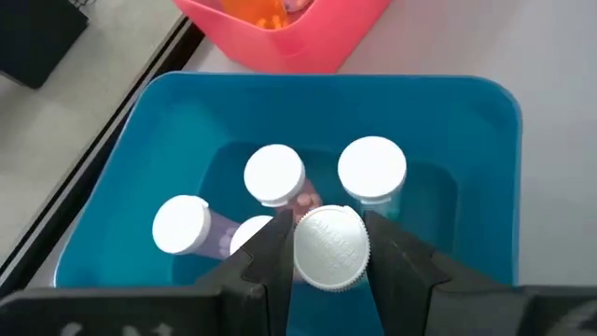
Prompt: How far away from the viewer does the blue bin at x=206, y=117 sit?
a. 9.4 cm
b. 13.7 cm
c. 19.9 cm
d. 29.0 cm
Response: c

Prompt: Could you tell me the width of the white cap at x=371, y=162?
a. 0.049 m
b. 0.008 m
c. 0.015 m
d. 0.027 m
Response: d

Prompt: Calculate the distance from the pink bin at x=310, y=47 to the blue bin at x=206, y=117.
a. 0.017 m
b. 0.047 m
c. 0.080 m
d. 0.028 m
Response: c

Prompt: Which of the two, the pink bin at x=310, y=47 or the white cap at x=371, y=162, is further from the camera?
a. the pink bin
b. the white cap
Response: a

